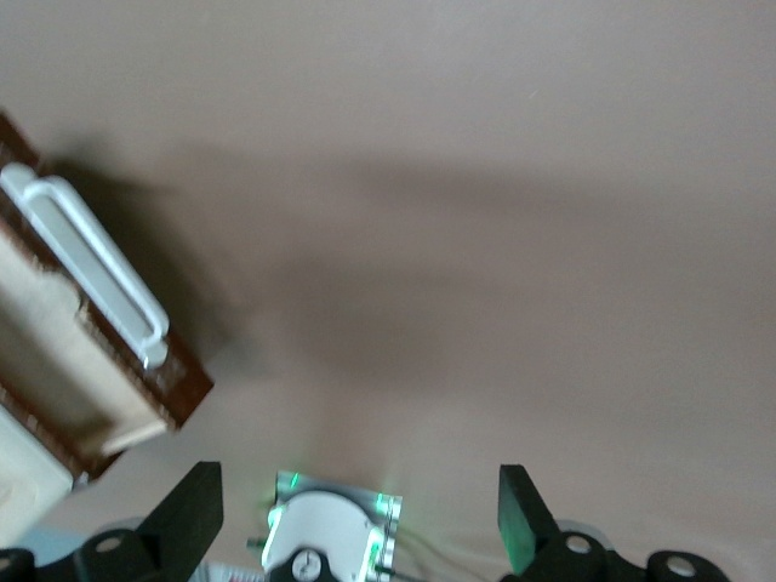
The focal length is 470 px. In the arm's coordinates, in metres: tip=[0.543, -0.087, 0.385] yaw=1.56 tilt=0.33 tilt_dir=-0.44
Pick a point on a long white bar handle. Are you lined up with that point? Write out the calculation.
Long white bar handle: at (85, 261)
Spot straight below the gripper: (428, 187)
Offset right in the picture ~ -0.297 m
Offset up in the picture ~ -0.037 m
Picture right, in the arm's axes = (cos(yaw), sin(yaw)) = (cos(1.56), sin(1.56)) = (0.011, 1.000)
Picture up, in the arm's axes = (-sin(yaw), cos(yaw)) = (-1.000, 0.011)
Move = offset right * picture right + offset up * picture up = -0.297 * (0.011, 1.000) + (-0.037) * (-1.000, 0.011) = (0.034, -0.297) m
Target = tip + move = (0.543, -0.087) + (0.034, -0.297) = (0.577, -0.384) m
Length of the move = sqrt(0.034**2 + (-0.297)**2) = 0.299 m
Lined up (within 0.02 m)? 0.299 >= 0.02, so no
